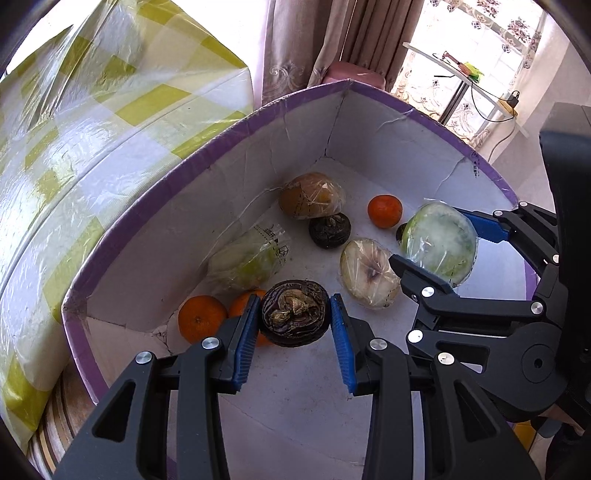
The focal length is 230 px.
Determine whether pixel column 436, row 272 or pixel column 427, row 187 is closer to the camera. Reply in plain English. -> Pixel column 436, row 272 is nearer.
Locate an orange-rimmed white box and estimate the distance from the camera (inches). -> I don't see any orange-rimmed white box in this image.
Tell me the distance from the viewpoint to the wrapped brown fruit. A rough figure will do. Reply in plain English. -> It's about 8 inches away.
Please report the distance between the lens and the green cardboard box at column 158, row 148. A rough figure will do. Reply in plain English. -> I don't see any green cardboard box in this image.
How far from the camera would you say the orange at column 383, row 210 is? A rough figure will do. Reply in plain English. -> That's 9 inches.
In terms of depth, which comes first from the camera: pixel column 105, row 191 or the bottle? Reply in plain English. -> I'd need a view that shows the bottle, and this one doesn't.
